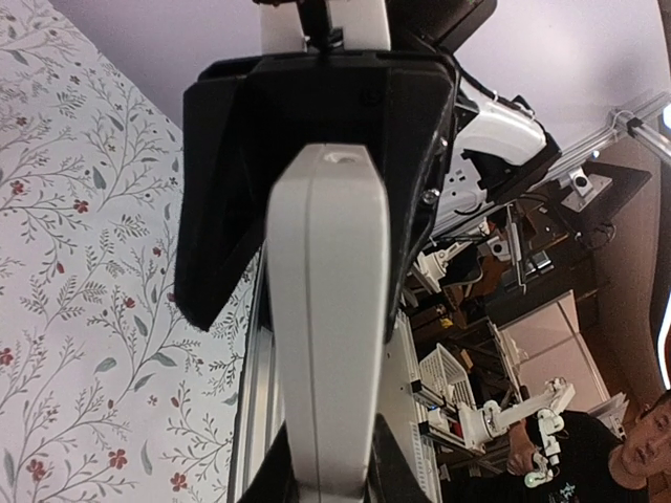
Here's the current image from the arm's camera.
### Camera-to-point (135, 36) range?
Roughly 46.1 cm from the viewpoint.

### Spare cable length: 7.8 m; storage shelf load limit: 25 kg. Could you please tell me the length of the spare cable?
The spare cable is 7.8 m long.

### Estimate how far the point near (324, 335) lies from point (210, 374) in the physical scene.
~36.3 cm

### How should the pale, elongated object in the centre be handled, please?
Please grip it gently but firmly by its sides, so that it doesn't slip or get scratched.

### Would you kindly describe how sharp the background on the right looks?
The background on the right looks rather soft and grainy, with little fine detail.

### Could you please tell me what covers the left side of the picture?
It is a white surface with a printed pattern of red flowers and grey-green leaves.

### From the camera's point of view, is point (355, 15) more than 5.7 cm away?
yes

